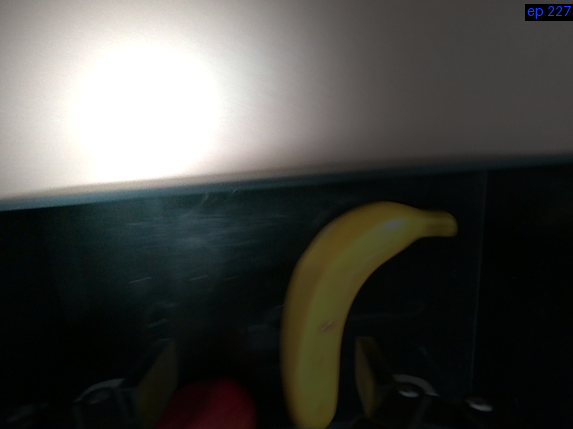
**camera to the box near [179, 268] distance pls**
0.241 m

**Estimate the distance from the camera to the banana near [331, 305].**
0.216 m

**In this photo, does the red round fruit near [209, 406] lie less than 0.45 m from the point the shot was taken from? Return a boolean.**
True

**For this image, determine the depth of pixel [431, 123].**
0.226 m

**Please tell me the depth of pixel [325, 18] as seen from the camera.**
0.206 m

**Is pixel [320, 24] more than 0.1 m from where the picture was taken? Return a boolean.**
True

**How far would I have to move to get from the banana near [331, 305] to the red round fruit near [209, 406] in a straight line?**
0.107 m

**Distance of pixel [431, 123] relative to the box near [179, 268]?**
0.195 m

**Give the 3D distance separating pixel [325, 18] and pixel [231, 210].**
0.131 m

